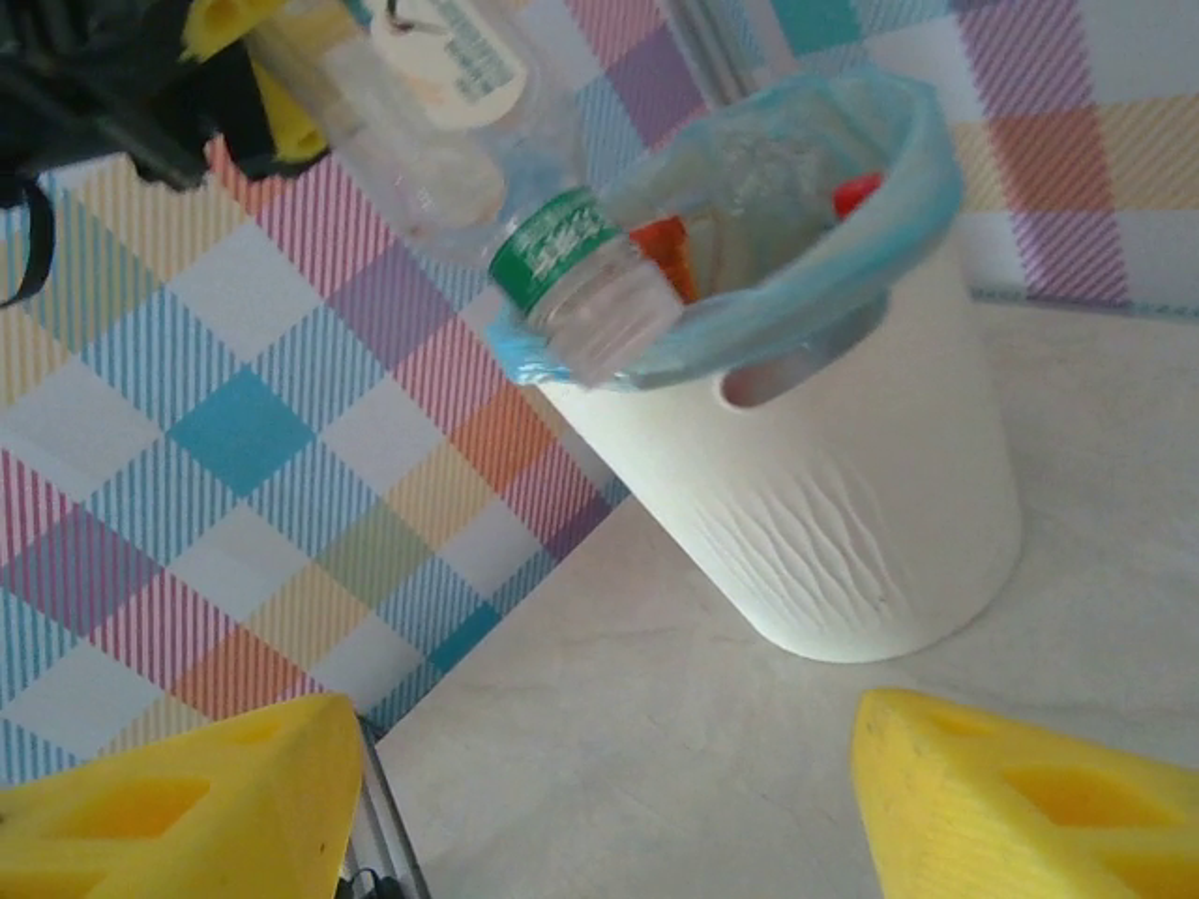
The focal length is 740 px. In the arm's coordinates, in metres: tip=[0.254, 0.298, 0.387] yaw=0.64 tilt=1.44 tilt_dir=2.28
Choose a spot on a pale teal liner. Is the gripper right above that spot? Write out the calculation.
Pale teal liner: pixel (915, 178)
Going straight down, the gripper lands: below the image
Gap right in the image ~ 0.122 m
Gap up in the image ~ 0.281 m
Image right, in the arm's axes = (cos(yaw), sin(yaw)) = (cos(0.64), sin(0.64)) = (0.802, 0.597)
Image up, in the arm's axes = (-sin(yaw), cos(yaw)) = (-0.597, 0.802)
Move = gap right * image right + gap up * image up = 0.122 * (0.802, 0.597) + 0.281 * (-0.597, 0.802) = (-0.070, 0.298) m
Target = tip + move = (0.254, 0.298) + (-0.070, 0.298) = (0.184, 0.596) m
Distance to move = sqrt((-0.070)**2 + 0.298**2) = 0.306 m
Lined up (within 0.02 m)? 0.306 >= 0.02, so no
